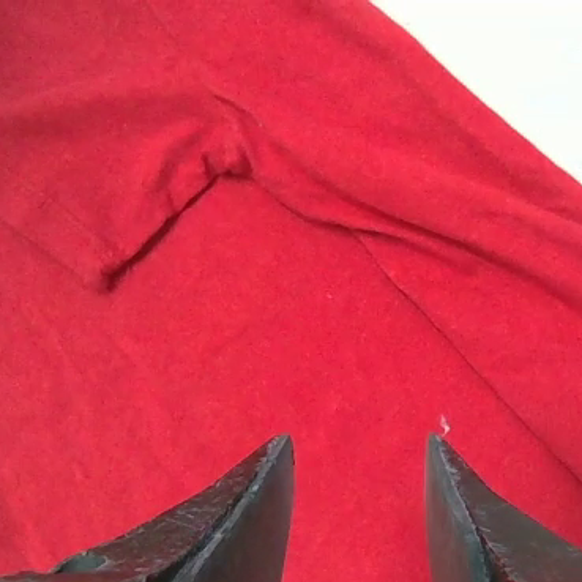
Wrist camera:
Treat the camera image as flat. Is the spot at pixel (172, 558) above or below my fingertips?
below
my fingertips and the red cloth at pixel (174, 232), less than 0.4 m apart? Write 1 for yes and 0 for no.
1
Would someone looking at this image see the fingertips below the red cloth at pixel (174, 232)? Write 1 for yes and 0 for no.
1
